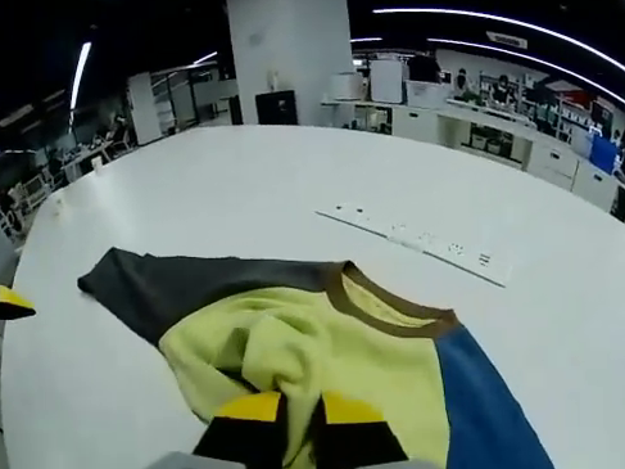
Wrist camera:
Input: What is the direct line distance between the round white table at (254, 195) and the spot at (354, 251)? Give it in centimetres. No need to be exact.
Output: 25
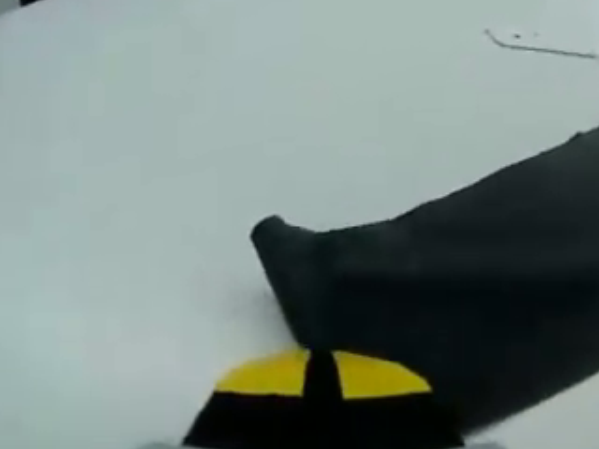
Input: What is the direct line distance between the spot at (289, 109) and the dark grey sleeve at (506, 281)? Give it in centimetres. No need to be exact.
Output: 19
